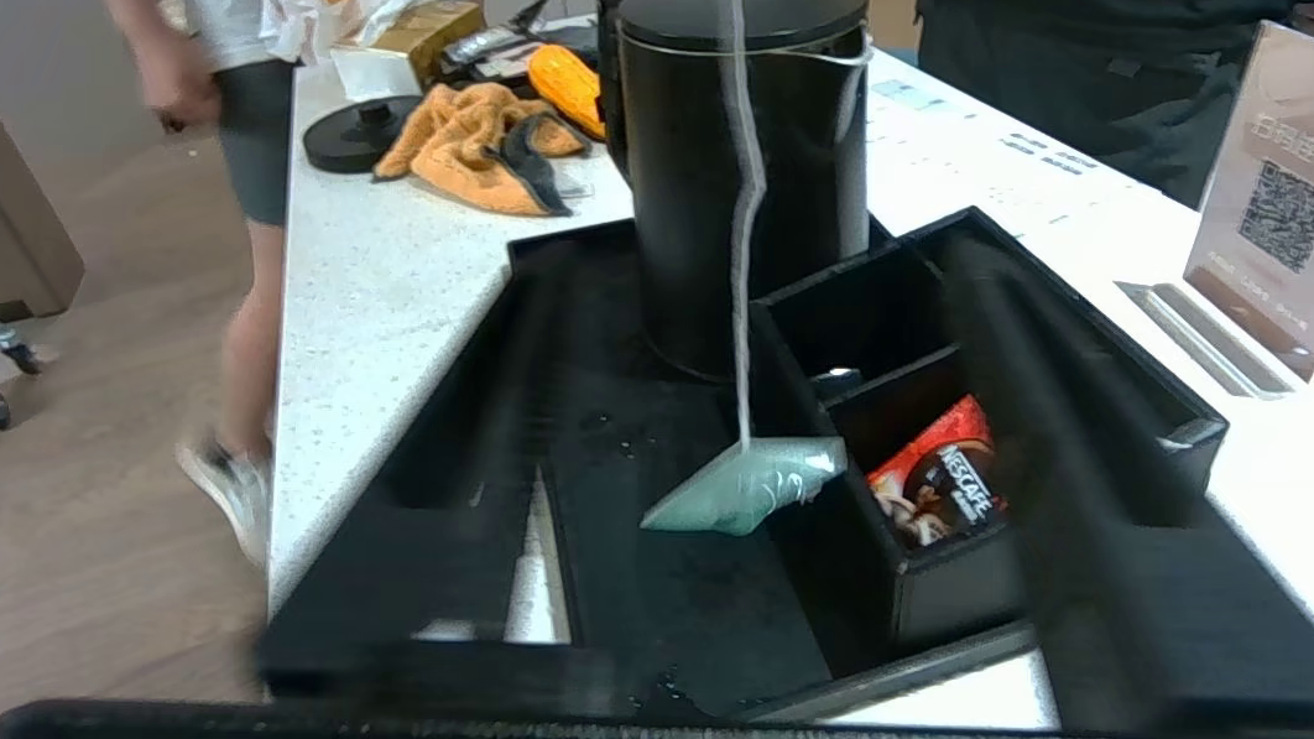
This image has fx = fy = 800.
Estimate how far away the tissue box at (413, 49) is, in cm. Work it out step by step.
Physical size ≈ 16.8 cm
Edge pixels: (344, 87), (481, 14)
Size in the image = √((481 − 344)² + (87 − 14)²) = 155 px
Depth = focal length × physical size ÷ size in the image = 800 × 16.8 ÷ 155 = 86.7 cm
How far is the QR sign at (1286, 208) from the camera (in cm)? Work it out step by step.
Physical size ≈ 4.0 cm
Edge pixels: (1264, 252), (1302, 179)
Size in the image = √((1302 − 1264)² + (252 − 179)²) = 82 px
Depth = focal length × physical size ÷ size in the image = 800 × 4.0 ÷ 82 = 39.0 cm
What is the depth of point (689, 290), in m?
0.414
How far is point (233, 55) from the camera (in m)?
0.875
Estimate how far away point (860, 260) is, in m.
0.389
